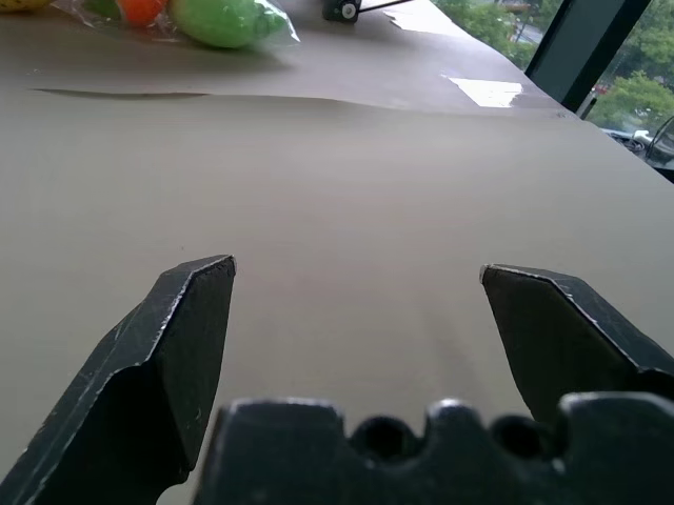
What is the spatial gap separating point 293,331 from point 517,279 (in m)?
0.074

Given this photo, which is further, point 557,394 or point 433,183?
point 433,183

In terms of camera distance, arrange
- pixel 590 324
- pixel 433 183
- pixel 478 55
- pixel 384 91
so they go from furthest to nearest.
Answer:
pixel 478 55
pixel 384 91
pixel 433 183
pixel 590 324

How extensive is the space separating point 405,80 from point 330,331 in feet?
0.985

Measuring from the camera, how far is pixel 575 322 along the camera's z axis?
0.069 metres

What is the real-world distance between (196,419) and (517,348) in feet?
0.210

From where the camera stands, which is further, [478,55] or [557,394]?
[478,55]

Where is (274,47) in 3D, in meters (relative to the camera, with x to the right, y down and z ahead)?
(-0.048, -0.173, 0.350)

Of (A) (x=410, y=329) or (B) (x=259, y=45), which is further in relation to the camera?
(B) (x=259, y=45)

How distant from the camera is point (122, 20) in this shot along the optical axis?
313 mm

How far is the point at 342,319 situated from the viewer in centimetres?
14.8

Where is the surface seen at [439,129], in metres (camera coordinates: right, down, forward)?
(0.080, -0.091, 0.307)

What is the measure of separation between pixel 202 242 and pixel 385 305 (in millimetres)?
75

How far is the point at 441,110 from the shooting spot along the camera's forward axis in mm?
336

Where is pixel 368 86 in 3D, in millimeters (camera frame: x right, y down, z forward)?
(30, -135, 337)

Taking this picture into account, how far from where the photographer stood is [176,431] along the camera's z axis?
0.064 m

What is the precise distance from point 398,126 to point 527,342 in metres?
0.237

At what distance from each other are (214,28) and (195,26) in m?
0.014

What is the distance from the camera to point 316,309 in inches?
5.83

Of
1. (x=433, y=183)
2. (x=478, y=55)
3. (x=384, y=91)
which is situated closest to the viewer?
(x=433, y=183)

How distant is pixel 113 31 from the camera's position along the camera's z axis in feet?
1.020

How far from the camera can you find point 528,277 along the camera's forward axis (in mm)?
83

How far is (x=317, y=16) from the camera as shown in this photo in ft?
1.540
